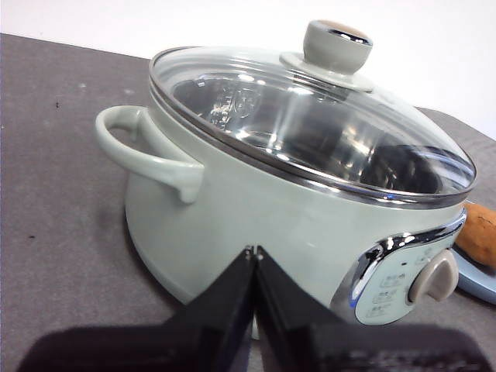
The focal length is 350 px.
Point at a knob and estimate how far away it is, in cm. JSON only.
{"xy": [436, 280], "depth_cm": 23.5}
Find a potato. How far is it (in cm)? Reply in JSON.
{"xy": [476, 239], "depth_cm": 39.2}
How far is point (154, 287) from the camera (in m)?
0.260
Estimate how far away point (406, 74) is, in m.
0.965
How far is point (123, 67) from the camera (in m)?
0.624
